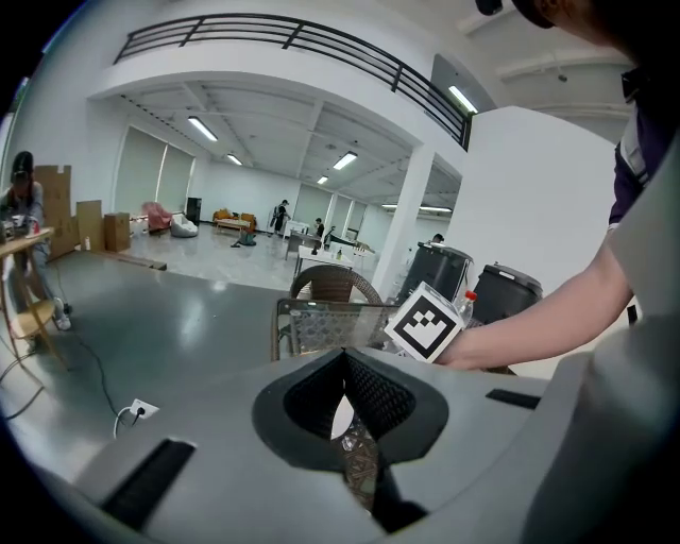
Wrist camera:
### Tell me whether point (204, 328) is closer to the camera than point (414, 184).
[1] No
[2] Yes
[2] Yes

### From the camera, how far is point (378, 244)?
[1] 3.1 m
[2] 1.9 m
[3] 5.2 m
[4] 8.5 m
[3] 5.2 m

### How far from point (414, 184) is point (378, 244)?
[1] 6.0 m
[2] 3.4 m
[2] 3.4 m

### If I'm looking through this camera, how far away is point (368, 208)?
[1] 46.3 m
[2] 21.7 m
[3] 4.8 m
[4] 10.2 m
[3] 4.8 m

